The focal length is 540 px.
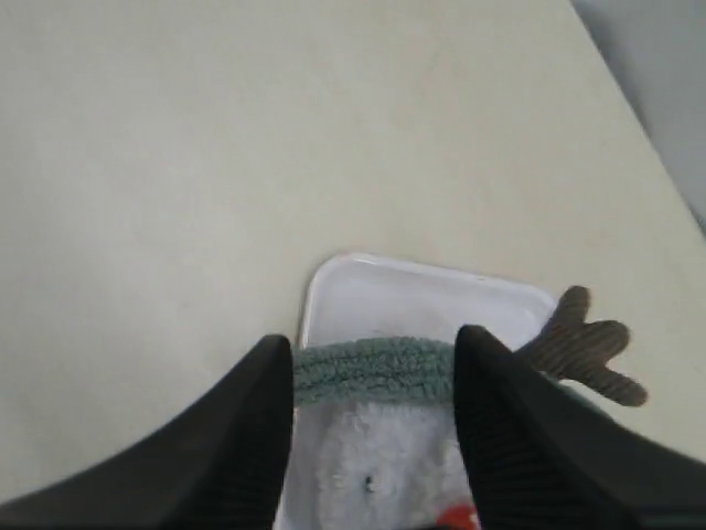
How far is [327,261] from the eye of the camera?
35.9 cm

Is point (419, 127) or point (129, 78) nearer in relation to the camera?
point (129, 78)

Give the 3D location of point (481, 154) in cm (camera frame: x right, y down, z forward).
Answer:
(10.1, -7.0, 42.4)

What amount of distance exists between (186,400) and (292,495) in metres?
0.09

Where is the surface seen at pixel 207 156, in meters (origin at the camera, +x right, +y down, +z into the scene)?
(-0.091, -0.055, 0.346)

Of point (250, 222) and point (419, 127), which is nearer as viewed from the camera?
point (250, 222)

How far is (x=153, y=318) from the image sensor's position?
0.32 meters

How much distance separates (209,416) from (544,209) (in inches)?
15.77

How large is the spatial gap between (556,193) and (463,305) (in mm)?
132

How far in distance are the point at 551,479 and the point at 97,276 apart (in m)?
0.30

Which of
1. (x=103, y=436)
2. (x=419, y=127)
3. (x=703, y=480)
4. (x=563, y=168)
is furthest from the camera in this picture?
(x=563, y=168)

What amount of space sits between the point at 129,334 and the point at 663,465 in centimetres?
29.8

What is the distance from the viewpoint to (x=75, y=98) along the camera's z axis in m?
0.32

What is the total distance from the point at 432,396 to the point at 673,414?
0.985 feet

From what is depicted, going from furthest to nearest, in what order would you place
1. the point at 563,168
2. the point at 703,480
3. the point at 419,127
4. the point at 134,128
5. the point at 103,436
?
the point at 563,168 → the point at 419,127 → the point at 134,128 → the point at 103,436 → the point at 703,480

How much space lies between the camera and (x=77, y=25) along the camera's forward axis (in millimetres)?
332

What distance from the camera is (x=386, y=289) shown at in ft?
1.22

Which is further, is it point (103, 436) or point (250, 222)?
point (250, 222)

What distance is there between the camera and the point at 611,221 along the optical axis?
0.46 metres

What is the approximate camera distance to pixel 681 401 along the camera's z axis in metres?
0.45

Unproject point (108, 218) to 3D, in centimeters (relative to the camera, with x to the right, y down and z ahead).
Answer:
(-14.2, -1.5, 31.8)

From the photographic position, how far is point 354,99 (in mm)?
392

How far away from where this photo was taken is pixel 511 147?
43.6 cm
